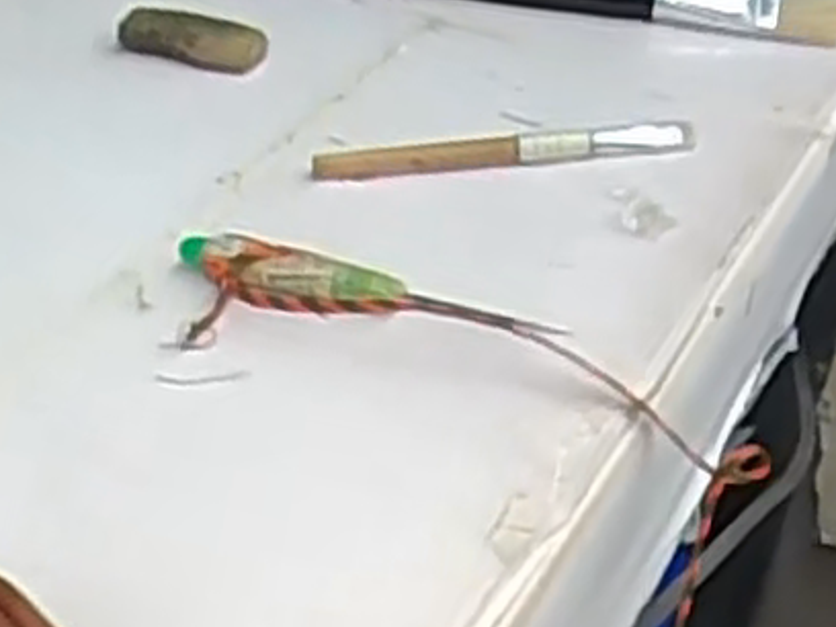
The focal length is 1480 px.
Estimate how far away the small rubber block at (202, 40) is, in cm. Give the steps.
Opposite edges: (118, 23), (266, 56)
True size: about 5.5 cm
Size in pixels = sqrt((266 - 118)^2 + (56 - 23)^2) = 152 px
Distance from the camera = focal length * true size / size in pixels = 1480 * 5.5 / 152 = 53.6 cm
